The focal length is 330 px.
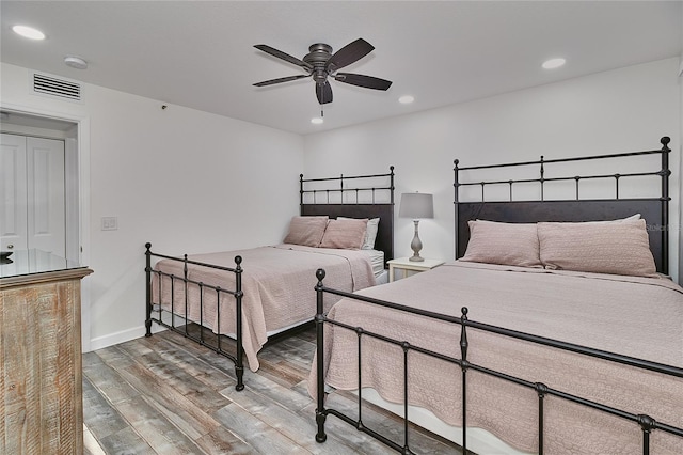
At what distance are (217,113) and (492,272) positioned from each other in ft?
11.6

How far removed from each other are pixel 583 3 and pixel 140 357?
4151mm

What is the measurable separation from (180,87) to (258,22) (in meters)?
1.47

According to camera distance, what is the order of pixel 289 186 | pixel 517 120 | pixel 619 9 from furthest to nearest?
pixel 289 186, pixel 517 120, pixel 619 9

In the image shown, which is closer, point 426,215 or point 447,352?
point 447,352

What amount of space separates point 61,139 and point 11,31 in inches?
68.2

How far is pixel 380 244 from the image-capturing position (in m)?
4.40

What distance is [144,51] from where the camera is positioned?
248cm

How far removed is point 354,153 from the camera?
4.68 meters

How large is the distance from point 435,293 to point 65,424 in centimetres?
190

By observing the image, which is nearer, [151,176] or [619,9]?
[619,9]

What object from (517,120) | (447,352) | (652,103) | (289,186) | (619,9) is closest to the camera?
(447,352)

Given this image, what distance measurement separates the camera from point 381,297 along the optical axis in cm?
188

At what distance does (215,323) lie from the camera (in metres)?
2.77

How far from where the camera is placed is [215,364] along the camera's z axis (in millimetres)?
2803

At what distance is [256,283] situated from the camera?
2645mm

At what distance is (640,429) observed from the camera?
3.32 ft

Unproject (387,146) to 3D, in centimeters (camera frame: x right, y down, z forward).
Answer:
(61, -106, 436)

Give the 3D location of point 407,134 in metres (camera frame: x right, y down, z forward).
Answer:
(0.82, -1.17, 4.17)

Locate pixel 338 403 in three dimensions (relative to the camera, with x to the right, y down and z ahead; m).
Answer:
(-0.02, 1.19, 2.25)

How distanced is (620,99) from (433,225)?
2.02 metres

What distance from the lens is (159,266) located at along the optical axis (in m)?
3.44
